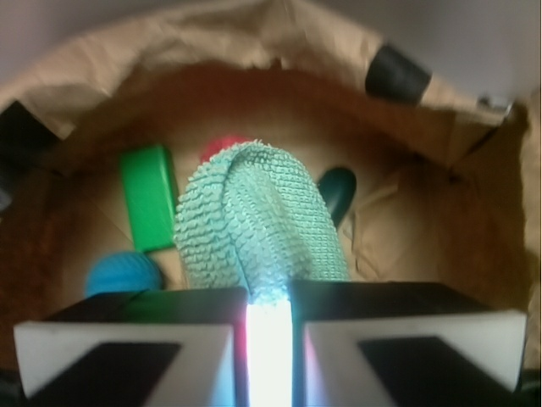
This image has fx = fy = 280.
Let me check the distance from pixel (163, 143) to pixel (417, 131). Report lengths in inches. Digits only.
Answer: 5.7
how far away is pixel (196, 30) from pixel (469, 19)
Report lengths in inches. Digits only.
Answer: 9.3
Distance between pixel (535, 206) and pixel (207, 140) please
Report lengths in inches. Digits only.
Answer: 6.5
